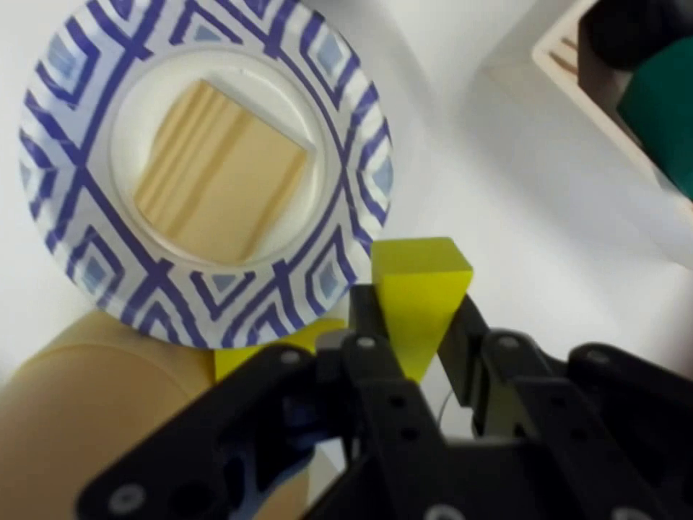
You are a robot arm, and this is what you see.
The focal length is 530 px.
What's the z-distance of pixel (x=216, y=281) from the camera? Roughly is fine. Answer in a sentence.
That's 241 millimetres.
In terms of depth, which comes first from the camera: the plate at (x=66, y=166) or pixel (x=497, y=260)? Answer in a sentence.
The plate at (x=66, y=166) is the nearer one.
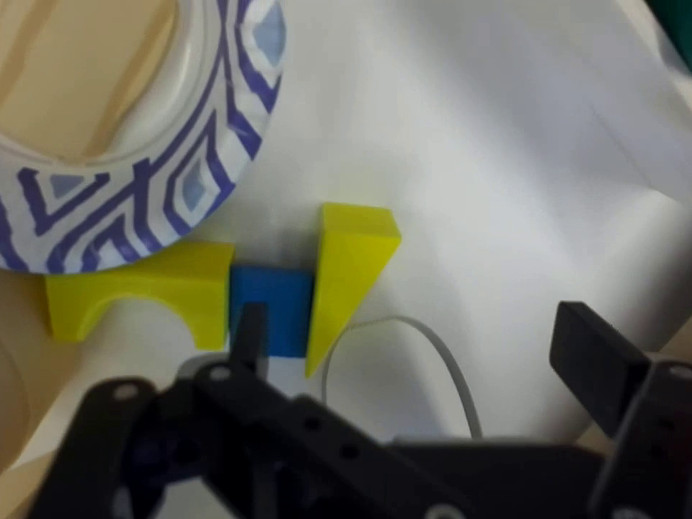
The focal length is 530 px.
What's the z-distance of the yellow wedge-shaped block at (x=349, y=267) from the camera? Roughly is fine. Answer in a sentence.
That's 176 millimetres.
